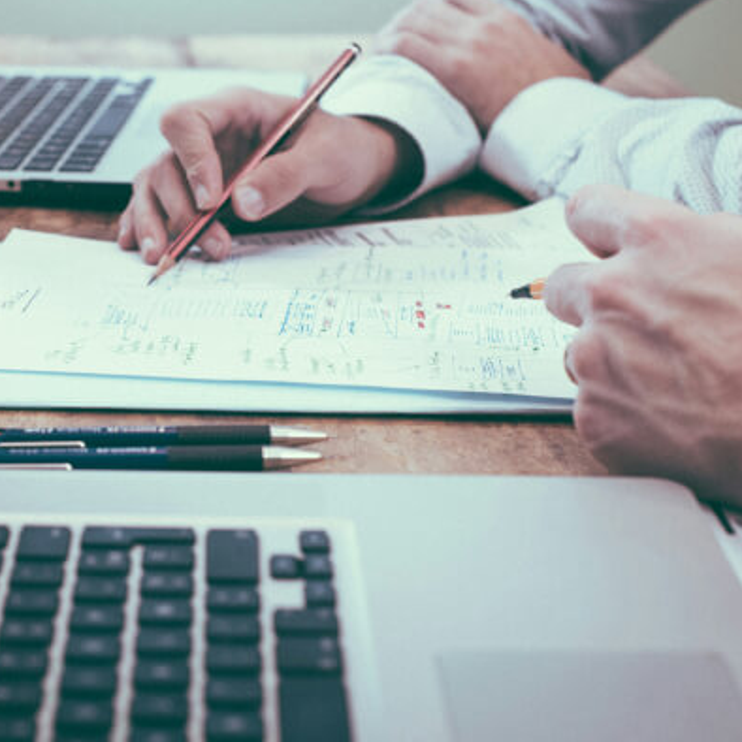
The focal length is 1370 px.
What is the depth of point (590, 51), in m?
0.784
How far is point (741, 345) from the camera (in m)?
0.424
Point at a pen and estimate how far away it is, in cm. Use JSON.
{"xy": [119, 458], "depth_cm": 43.2}
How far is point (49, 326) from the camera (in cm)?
50.4
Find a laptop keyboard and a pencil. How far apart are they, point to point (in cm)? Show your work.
Laptop keyboard: pixel (144, 639), depth ≈ 36.0 cm
Pencil: pixel (258, 157), depth ≈ 57.3 cm
Difference in the image plane ≈ 14.8 cm
Depth difference = 57.3 − 36.0 = 21.3 cm
Distance = √(difference in the image plane² + depth difference²) = √(14.8² + 21.3²) = 25.9 cm
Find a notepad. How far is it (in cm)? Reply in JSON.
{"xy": [257, 321], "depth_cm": 50.6}
